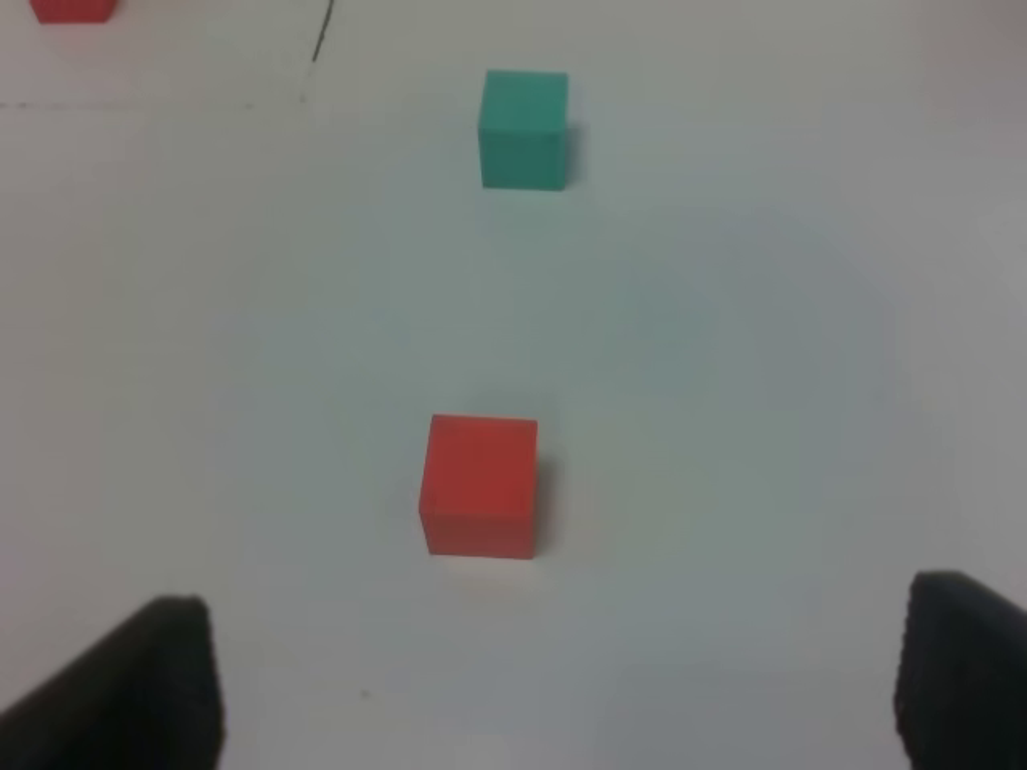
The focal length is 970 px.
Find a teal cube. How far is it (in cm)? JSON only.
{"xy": [525, 130], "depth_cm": 45.8}
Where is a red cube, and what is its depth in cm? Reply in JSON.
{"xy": [478, 486], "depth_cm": 35.3}
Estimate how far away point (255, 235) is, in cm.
47.9
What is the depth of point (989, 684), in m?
0.10
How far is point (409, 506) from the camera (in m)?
0.39
